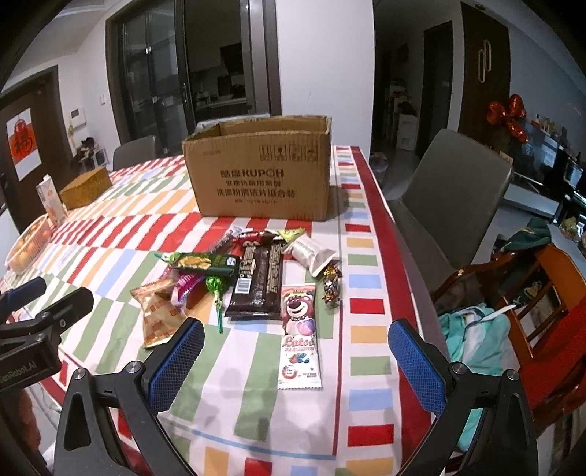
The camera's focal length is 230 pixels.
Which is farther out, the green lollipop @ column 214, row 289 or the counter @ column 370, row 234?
The counter, I'd say.
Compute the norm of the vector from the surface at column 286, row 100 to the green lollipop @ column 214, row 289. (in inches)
I get 55.4 in.
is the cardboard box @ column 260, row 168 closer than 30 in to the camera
yes
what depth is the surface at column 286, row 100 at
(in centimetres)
Estimated at 122.1 cm.
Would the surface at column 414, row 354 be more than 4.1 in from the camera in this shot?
no
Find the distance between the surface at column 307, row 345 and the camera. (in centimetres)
20.5 cm or so.
